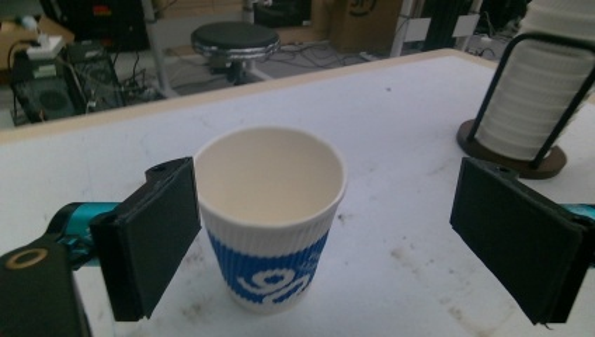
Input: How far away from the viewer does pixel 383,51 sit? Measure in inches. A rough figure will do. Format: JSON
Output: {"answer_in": 103}
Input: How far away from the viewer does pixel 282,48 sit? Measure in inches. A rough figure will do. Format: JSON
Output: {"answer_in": 104}
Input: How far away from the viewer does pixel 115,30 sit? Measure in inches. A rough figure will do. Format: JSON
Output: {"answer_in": 88}
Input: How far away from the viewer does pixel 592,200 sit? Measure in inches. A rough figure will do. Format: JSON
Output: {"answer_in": 11}
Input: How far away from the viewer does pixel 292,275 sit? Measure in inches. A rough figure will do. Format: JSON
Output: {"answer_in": 6}
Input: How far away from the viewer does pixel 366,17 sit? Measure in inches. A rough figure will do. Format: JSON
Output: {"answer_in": 97}
